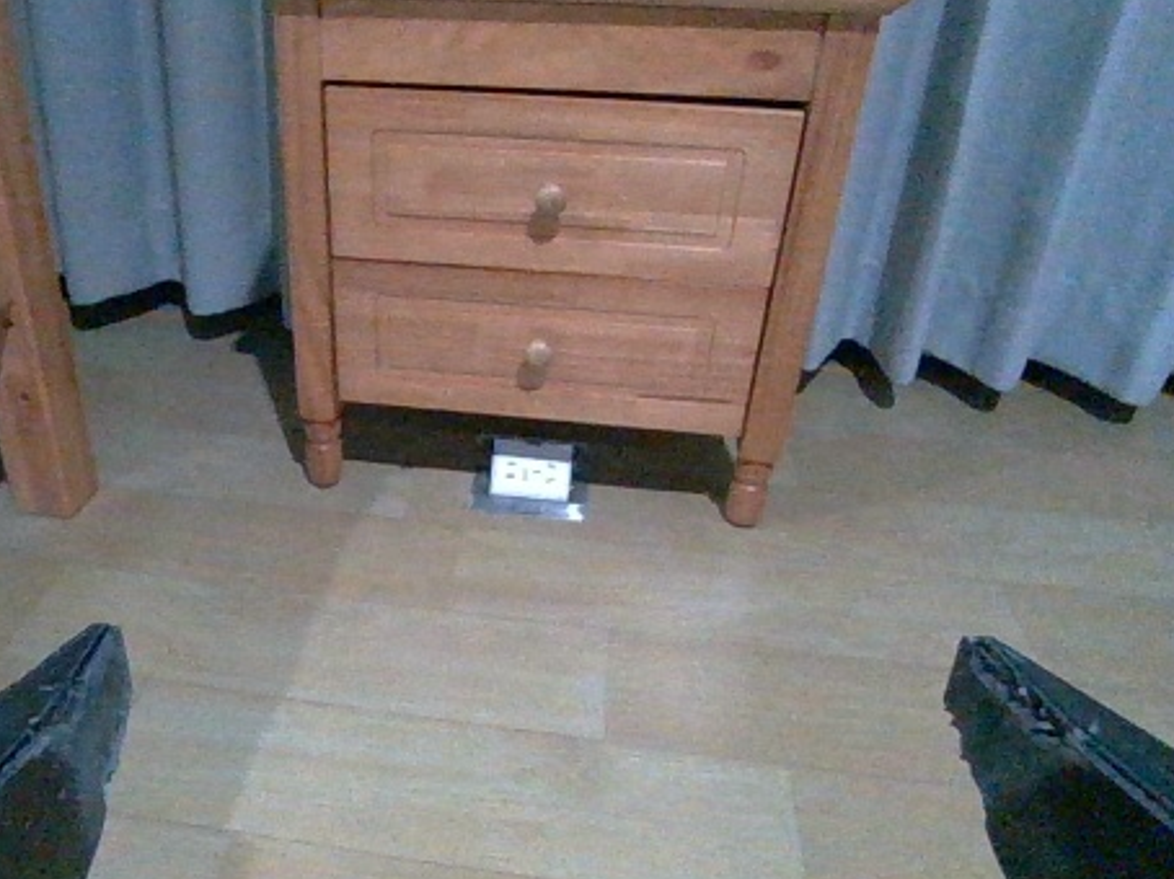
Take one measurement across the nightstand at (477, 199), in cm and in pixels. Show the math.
True size ≈ 44.4 cm
Edge pixels: (286, 182), (830, 232)
Size in pixels = √((830 − 286)² + (232 − 182)²) = 546 px
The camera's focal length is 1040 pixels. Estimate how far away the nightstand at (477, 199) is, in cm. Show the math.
Depth = focal length × true size ÷ size in pixels = 1040 × 44.4 ÷ 546 = 84.6 cm
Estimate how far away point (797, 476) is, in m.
1.073
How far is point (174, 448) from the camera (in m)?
1.097
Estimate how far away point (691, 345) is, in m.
0.899
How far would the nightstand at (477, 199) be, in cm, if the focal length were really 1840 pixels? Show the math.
Depth = focal length × true size ÷ size in pixels = 1840 × 44.4 ÷ 546 = 149.6 cm
